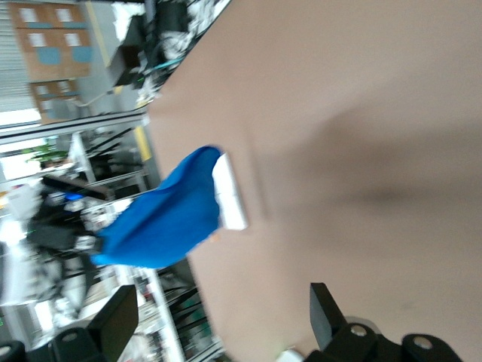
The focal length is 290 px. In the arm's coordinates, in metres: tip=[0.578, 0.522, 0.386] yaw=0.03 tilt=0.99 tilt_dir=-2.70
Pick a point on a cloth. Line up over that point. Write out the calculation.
Cloth: at (169, 219)
Where the gripper would land: (477, 150)
Gap right in the image ~ -0.253 m
Gap up in the image ~ -0.111 m
Image right, in the arm's axes = (cos(yaw), sin(yaw)) = (cos(0.03), sin(0.03)) = (1.000, 0.030)
Image up, in the arm's axes = (-sin(yaw), cos(yaw)) = (-0.030, 1.000)
Move = gap right * image right + gap up * image up = -0.253 * (1.000, 0.030) + (-0.111) * (-0.030, 1.000) = (-0.250, -0.119) m
New position = tip + move = (0.578, 0.522) + (-0.250, -0.119) = (0.328, 0.403) m
Distance to move = sqrt((-0.250)**2 + (-0.119)**2) = 0.277 m
Lined up to begin with (within 0.02 m)? 0.277 >= 0.02, so no
